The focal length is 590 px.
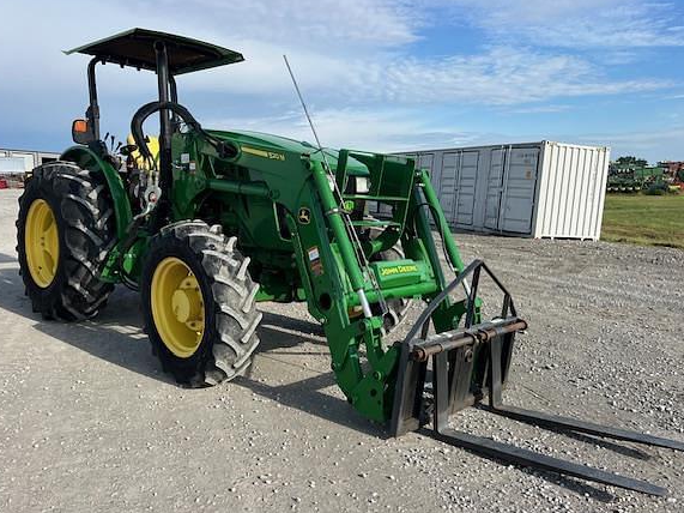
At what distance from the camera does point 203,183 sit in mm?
5343

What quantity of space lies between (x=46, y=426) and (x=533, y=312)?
5632mm

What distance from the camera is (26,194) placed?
6603mm

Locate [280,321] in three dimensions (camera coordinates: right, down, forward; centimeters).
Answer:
(-68, 73, 658)

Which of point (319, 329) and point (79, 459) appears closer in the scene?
point (79, 459)

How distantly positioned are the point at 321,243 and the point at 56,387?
2.32 metres

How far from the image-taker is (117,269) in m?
5.83

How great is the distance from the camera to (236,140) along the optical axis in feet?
16.8

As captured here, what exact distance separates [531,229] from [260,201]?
1243 cm

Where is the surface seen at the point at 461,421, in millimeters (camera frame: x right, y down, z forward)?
(828, 1137, 4057)

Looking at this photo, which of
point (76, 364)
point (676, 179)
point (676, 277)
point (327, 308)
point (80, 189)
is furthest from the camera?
point (676, 179)

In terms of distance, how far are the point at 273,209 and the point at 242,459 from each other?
2099 mm

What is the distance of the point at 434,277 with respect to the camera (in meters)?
4.98

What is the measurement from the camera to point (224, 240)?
454cm

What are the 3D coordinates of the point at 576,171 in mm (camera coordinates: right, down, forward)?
(6443, -2317, 16084)

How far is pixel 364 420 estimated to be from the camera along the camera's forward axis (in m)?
4.01

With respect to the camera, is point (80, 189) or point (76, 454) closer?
point (76, 454)

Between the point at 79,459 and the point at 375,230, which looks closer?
the point at 79,459

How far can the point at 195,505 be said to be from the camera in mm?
3009

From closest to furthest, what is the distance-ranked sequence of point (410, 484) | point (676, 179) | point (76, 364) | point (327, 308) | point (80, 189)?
point (410, 484) → point (327, 308) → point (76, 364) → point (80, 189) → point (676, 179)

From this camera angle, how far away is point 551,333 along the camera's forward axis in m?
6.41

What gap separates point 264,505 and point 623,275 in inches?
360

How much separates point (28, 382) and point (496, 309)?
205 inches
